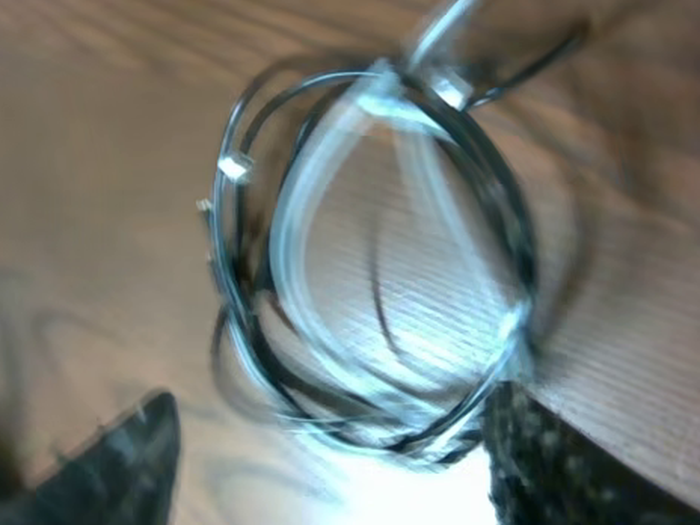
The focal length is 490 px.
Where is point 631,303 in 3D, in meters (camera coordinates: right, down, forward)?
(0.102, 0.015, 0.183)

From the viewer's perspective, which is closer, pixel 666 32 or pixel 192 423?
pixel 666 32

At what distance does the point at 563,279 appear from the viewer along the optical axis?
194mm

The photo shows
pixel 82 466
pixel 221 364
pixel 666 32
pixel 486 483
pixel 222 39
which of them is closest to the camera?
pixel 82 466

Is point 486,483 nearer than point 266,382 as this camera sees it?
Yes

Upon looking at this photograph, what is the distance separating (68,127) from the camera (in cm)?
34.1

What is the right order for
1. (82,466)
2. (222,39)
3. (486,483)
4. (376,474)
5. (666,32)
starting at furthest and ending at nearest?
(222,39)
(376,474)
(486,483)
(666,32)
(82,466)

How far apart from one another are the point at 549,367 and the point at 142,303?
248 mm

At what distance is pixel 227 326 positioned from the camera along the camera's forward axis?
28.2 centimetres

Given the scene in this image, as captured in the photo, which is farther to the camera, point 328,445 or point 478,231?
point 328,445

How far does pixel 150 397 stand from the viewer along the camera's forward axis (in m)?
0.324

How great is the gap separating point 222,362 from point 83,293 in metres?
0.141

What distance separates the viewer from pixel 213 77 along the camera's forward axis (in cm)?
27.0

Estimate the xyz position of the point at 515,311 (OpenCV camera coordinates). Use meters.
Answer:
(0.067, 0.020, 0.204)

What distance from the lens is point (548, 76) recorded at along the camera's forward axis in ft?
0.621

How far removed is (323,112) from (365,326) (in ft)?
0.348

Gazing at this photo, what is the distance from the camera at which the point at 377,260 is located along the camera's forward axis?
0.231 meters

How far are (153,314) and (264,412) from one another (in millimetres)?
103

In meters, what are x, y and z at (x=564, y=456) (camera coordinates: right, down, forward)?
(0.030, 0.027, 0.070)

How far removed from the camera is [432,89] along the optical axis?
0.693ft

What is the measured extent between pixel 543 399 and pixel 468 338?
0.122 feet

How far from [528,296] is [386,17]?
5.34 inches

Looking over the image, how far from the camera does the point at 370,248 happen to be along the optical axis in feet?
0.764
